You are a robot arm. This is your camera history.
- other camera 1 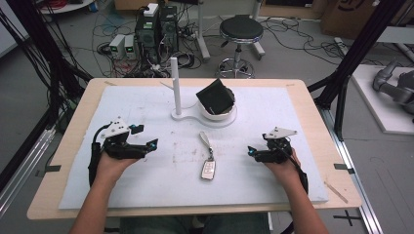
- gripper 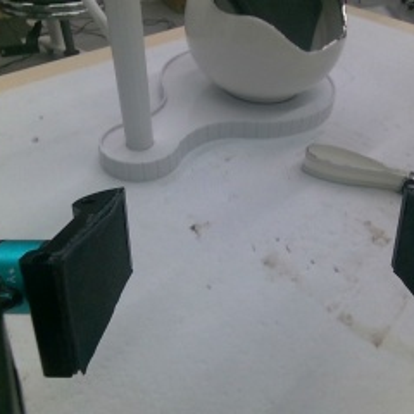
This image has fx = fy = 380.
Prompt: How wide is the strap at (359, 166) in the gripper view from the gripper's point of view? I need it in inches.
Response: 0.9 inches.

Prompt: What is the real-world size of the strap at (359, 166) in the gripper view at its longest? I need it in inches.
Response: 2.8 inches.

